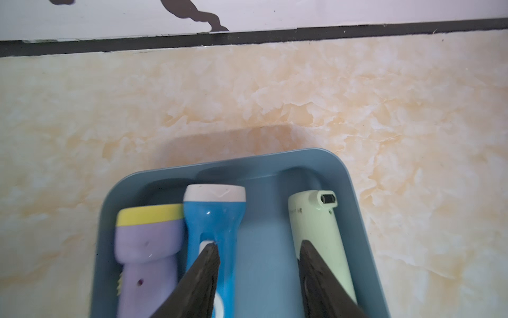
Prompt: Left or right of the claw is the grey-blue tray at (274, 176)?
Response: Going by the photo, right.

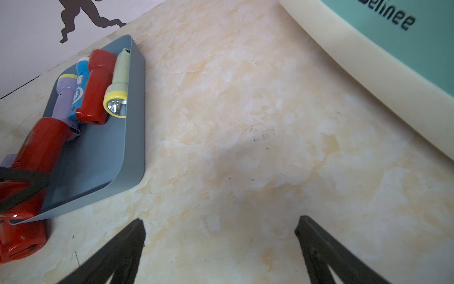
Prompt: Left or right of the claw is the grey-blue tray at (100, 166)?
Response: Going by the photo, left.

